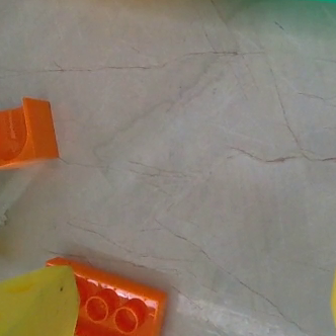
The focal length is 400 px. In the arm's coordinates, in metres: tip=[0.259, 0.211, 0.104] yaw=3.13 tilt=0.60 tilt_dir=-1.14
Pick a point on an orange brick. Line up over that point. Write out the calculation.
Orange brick: pixel (112, 309)
Spot straight below the gripper: (259, 227)
Error right in the image ~ -0.071 m
Error up in the image ~ -0.040 m
Image right, in the arm's axes = (cos(yaw), sin(yaw)) = (cos(3.13), sin(3.13)) = (-1.000, 0.012)
Image up, in the arm's axes = (-sin(yaw), cos(yaw)) = (-0.012, -1.000)
Move = error right * image right + error up * image up = -0.071 * (-1.000, 0.012) + (-0.040) * (-0.012, -1.000) = (0.071, 0.039) m
Target = tip + move = (0.259, 0.211) + (0.071, 0.039) = (0.330, 0.250) m
Length of the move = sqrt(0.071**2 + 0.039**2) = 0.081 m
Already lined up (within 0.02 m)? 0.081 >= 0.02, so no
